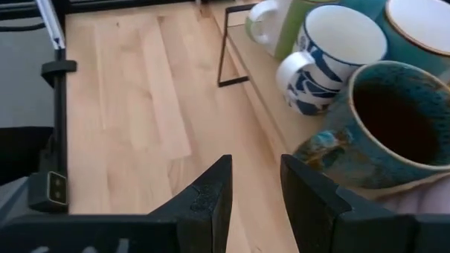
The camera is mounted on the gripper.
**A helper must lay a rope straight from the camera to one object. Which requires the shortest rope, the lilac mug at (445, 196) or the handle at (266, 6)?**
the lilac mug

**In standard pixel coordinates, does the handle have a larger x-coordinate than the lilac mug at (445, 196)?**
no

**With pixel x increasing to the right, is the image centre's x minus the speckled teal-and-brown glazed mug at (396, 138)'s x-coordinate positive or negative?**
negative

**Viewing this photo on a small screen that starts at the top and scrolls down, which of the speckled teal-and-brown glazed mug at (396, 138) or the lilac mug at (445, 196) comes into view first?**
the speckled teal-and-brown glazed mug

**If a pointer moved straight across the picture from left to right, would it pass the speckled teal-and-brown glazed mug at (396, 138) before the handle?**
no

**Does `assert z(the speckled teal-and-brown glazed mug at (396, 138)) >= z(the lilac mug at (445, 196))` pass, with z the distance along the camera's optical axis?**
yes

